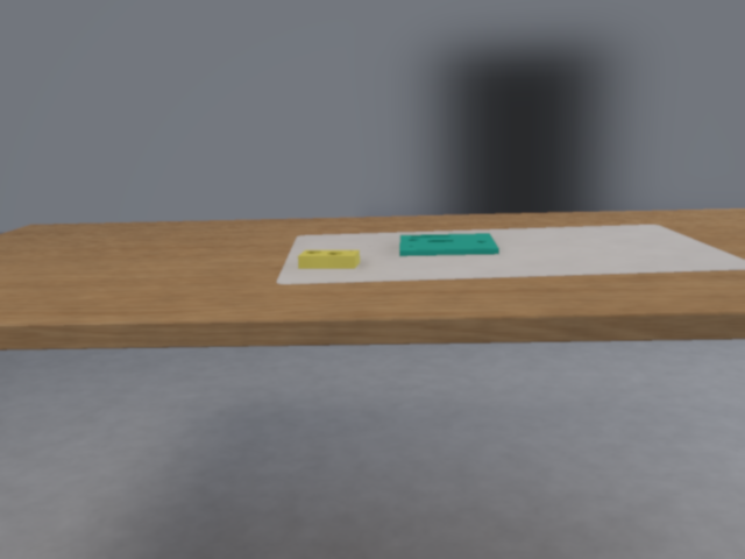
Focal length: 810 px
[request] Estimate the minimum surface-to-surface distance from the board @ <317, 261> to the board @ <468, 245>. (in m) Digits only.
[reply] 0.067
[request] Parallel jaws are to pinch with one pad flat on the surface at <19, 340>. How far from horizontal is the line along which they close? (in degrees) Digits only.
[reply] 0
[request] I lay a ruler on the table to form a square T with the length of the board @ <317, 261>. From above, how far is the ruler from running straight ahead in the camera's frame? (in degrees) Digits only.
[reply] 8
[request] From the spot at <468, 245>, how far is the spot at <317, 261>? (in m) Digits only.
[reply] 0.241
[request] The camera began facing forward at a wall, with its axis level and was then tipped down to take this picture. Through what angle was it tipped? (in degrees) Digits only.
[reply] 12
